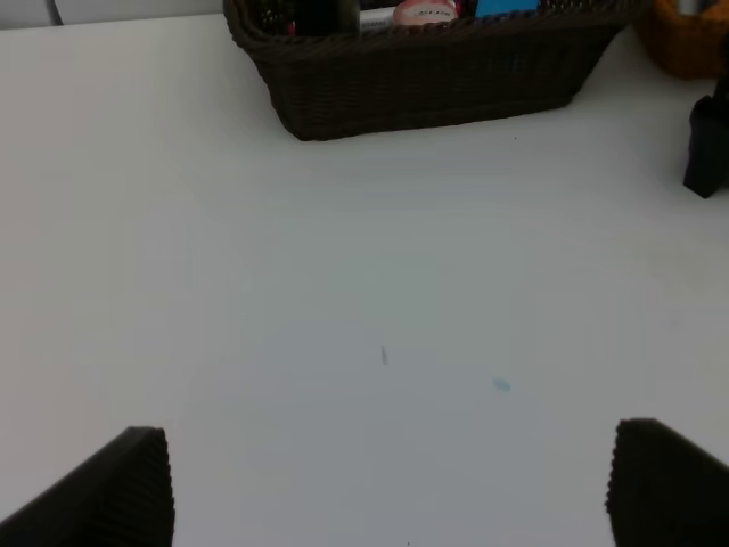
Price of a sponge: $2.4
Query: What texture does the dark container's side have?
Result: woven, like wicker
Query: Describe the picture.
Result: A mostly bare white surface with a dark woven basket of assorted items at the back, an orange object in the top right corner, and black gripper fingers at the bottom corners.
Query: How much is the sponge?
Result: $2.4
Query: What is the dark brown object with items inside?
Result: a basket
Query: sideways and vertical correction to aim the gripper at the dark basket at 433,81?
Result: right by 0.043 m, up by 0.012 m
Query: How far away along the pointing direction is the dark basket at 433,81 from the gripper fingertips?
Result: 0.399 m
